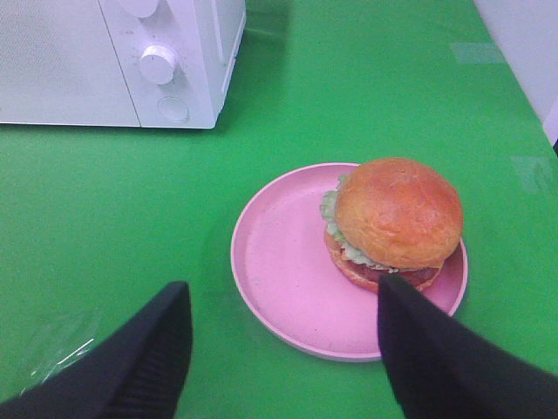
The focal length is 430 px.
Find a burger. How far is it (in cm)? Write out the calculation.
Position in the image: (396, 218)
Edge pixels: (326, 227), (463, 221)
Size in pixels = sqrt((463 - 326)^2 + (227 - 221)^2) = 137 px
Actual size: about 10.9 cm
Distance from the camera = focal length * actual size / size in pixels = 430 * 10.9 / 137 = 34.2 cm
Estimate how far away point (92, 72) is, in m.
0.476
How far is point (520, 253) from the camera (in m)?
0.429
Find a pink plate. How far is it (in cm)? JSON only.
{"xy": [279, 263], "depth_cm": 41.5}
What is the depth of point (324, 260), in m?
0.417
